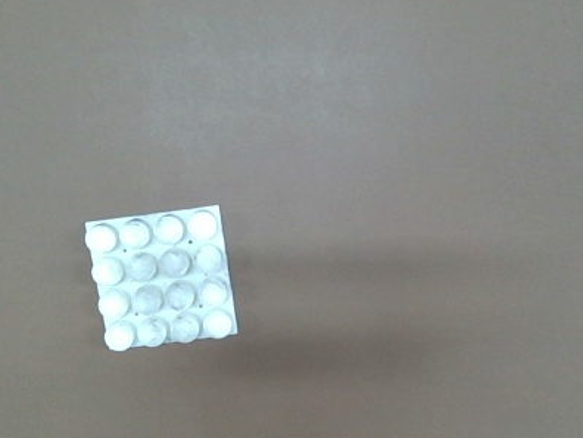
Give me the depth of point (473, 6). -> ~53.2 centimetres.
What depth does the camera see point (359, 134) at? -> ~54.1 centimetres.
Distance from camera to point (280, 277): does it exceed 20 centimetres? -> Yes.
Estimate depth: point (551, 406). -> ~56.9 centimetres.
